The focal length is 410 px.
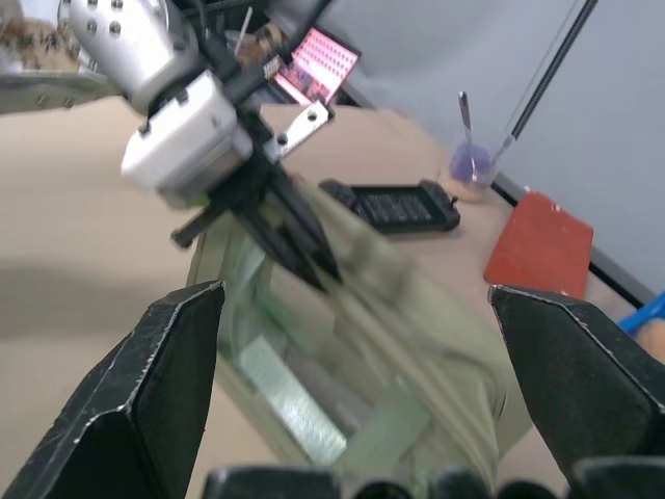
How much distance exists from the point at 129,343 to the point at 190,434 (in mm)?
21

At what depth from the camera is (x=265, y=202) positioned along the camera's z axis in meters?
0.230

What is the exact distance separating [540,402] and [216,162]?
146 mm

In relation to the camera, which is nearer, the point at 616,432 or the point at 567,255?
the point at 616,432

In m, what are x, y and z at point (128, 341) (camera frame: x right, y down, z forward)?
(-0.033, 0.015, 0.068)

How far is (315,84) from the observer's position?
1075 millimetres

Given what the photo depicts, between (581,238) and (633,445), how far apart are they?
65.5 centimetres

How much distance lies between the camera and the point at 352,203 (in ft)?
1.711

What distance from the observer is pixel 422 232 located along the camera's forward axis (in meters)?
0.581

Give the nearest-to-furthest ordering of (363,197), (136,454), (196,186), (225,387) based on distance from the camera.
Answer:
1. (136,454)
2. (196,186)
3. (225,387)
4. (363,197)

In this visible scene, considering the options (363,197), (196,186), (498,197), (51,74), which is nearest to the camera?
(196,186)

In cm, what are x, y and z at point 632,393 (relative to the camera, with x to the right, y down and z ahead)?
(4.4, 2.1, 6.0)

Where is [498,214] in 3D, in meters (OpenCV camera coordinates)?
(0.283, -0.060, 0.692)

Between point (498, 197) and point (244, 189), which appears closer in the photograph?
point (244, 189)

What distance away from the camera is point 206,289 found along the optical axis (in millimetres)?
93

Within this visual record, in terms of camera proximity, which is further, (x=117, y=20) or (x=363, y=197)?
(x=363, y=197)

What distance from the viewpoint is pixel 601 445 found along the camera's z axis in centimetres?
6.7

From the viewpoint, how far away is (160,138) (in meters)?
0.158

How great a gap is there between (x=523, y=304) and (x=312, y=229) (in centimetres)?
14.7

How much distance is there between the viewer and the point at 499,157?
2.204 feet

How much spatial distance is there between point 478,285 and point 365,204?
17.9 centimetres

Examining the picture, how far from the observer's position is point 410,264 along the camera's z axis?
22.6 cm

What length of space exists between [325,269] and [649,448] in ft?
0.594
